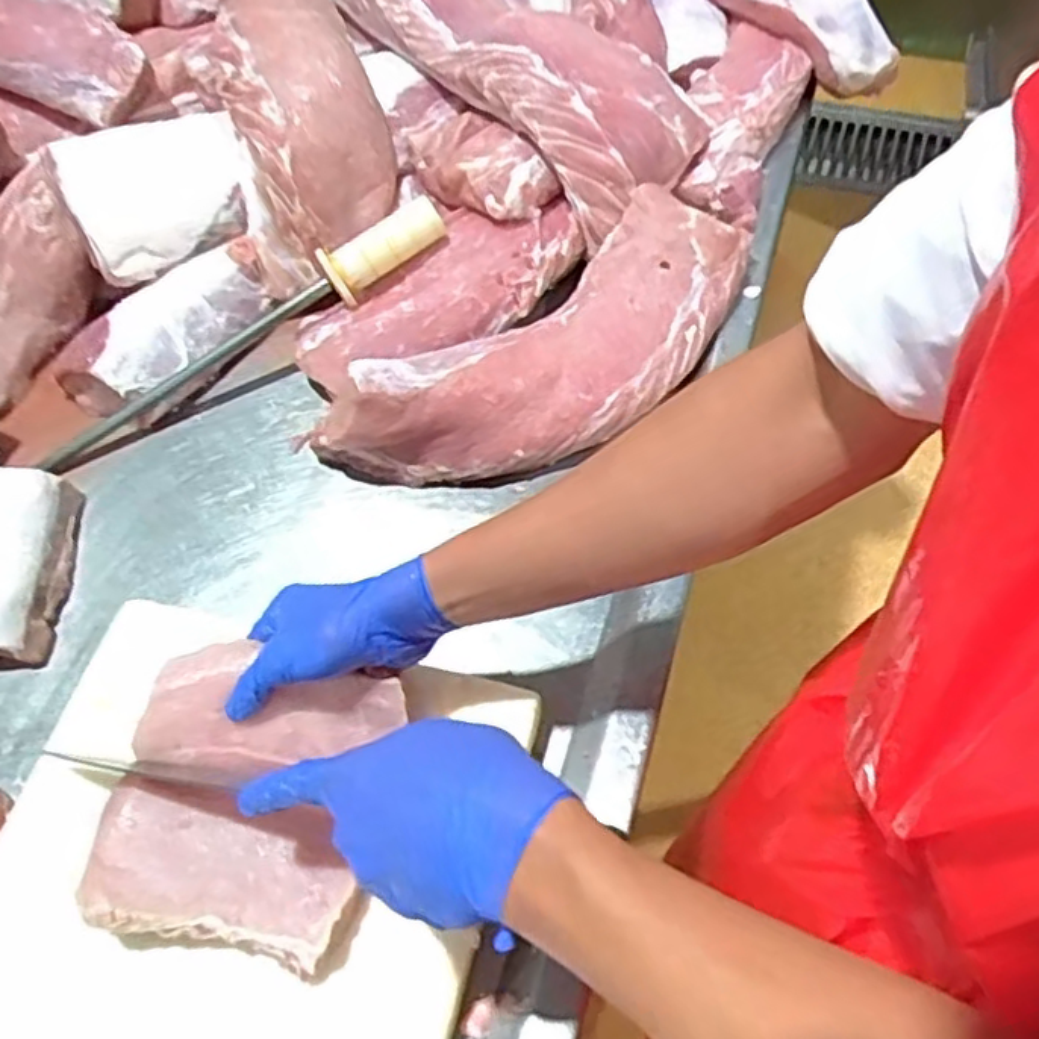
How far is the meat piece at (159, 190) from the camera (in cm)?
77.9
